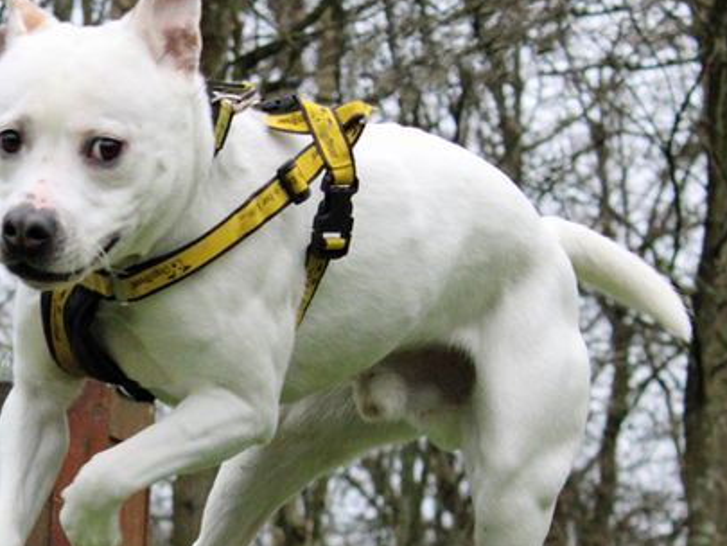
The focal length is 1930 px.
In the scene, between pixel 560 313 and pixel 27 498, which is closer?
pixel 27 498

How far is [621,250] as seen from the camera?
585 cm

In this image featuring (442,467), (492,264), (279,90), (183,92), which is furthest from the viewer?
(442,467)

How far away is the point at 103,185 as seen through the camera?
4.13 metres

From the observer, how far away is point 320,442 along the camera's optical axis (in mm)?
5483

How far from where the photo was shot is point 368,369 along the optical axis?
5230 millimetres

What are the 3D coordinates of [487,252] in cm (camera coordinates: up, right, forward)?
(5, 33, 522)

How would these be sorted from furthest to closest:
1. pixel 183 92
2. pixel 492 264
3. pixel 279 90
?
pixel 279 90, pixel 492 264, pixel 183 92

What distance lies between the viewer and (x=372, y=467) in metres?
16.8

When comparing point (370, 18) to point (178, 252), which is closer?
point (178, 252)

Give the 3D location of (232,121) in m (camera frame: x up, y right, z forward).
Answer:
(0.37, -0.32, 4.75)

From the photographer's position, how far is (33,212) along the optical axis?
3931 millimetres

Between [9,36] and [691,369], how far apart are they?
953 centimetres

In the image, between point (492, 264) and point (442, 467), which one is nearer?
point (492, 264)

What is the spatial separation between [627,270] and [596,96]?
7776 mm

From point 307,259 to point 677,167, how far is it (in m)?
9.85

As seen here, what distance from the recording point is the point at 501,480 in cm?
514

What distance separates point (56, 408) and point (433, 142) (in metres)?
1.34

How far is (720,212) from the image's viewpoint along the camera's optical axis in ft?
45.2

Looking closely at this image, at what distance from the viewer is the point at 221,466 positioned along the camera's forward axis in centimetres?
554

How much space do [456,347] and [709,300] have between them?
8.35m

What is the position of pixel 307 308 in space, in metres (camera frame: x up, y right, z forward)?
(-0.09, -0.14, 4.83)

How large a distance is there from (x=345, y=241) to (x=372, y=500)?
1232cm
